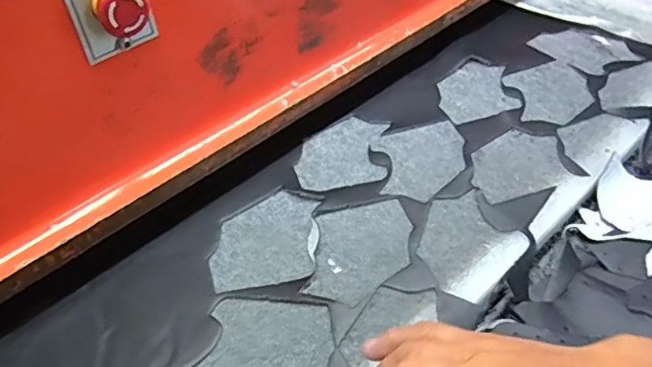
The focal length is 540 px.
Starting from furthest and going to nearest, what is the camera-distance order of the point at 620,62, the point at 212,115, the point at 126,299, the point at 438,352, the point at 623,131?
the point at 620,62 → the point at 623,131 → the point at 212,115 → the point at 126,299 → the point at 438,352

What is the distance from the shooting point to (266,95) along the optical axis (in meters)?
0.584

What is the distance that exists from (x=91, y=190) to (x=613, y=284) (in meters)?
0.498

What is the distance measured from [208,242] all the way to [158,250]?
1.87 inches

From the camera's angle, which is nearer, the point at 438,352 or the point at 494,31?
the point at 438,352

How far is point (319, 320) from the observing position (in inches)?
18.90

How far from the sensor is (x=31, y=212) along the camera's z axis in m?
0.443

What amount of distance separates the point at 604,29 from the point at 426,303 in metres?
0.551

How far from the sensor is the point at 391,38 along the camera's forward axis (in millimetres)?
666

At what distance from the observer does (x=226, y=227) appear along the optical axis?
1.812ft

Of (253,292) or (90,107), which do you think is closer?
(90,107)

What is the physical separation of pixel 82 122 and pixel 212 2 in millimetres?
149

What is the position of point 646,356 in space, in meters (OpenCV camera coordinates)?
(0.164, 0.089, 0.277)

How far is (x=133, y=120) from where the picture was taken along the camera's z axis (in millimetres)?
473

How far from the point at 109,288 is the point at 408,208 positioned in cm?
30.2

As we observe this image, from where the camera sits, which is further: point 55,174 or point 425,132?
point 425,132

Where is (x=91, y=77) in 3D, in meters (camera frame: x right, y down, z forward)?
(-0.183, -0.083, 0.423)

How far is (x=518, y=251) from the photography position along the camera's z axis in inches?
20.79

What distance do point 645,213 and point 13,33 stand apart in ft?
2.027

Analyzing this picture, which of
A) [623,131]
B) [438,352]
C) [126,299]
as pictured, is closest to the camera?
[438,352]

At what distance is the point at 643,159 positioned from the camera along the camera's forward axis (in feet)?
2.135

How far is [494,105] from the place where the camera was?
687 millimetres

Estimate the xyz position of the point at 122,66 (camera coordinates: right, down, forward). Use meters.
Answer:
(-0.165, -0.095, 0.439)
